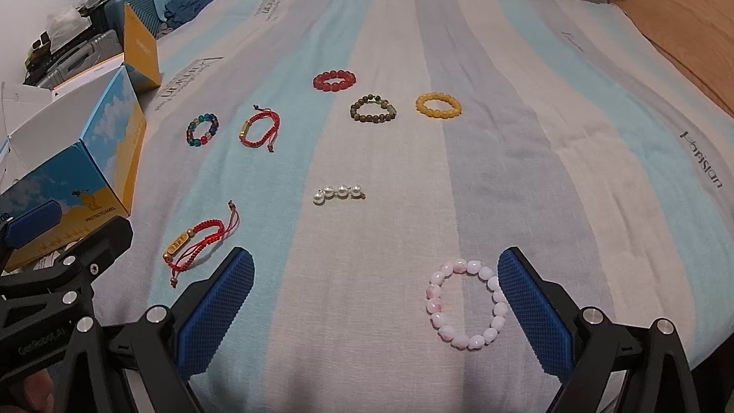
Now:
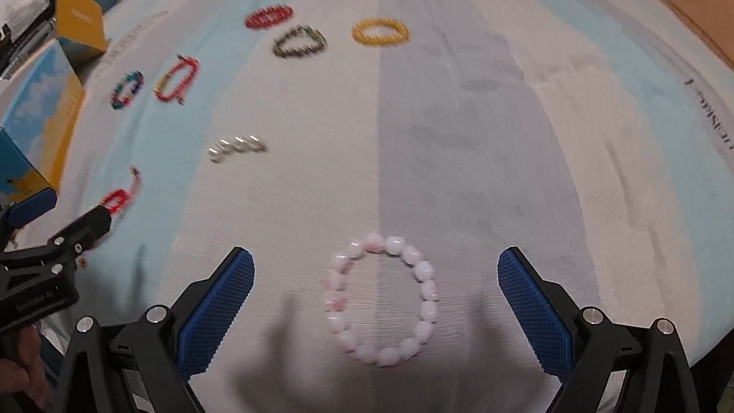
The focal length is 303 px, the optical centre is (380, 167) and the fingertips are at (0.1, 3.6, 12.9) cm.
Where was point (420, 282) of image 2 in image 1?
[492, 291]
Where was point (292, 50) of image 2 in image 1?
[369, 116]
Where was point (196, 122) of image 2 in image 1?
[291, 169]
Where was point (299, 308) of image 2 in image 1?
[407, 313]
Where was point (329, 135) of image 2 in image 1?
[415, 189]
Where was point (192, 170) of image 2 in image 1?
[296, 209]
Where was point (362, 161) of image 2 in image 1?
[443, 209]
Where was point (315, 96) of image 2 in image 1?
[398, 158]
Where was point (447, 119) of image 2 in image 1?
[499, 179]
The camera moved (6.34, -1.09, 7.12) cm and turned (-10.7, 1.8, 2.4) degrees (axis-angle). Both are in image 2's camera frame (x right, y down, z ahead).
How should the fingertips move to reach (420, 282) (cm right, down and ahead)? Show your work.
In image 1: (492, 291)
Lens distortion: too large to triangulate
Depth ≈ 16.2 cm
Right of the camera ≈ 2.3 cm
Down from the camera ≈ 6.5 cm
From the fingertips = (right, down, depth) − fingertips = (2.3, 6.5, 16.2) − (0.1, 3.6, 12.9) = (2.2, 2.9, 3.3) cm
Between the fingers? no
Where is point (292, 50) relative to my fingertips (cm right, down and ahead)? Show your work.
In image 1: (369, 116)
Lens distortion: too large to triangulate
Depth ≈ 29.1 cm
Right of the camera ≈ -9.2 cm
Down from the camera ≈ -12.3 cm
From the fingertips = (right, down, depth) − fingertips = (-9.2, -12.3, 29.1) − (0.1, 3.6, 12.9) = (-9.3, -15.9, 16.2) cm
Between the fingers? no
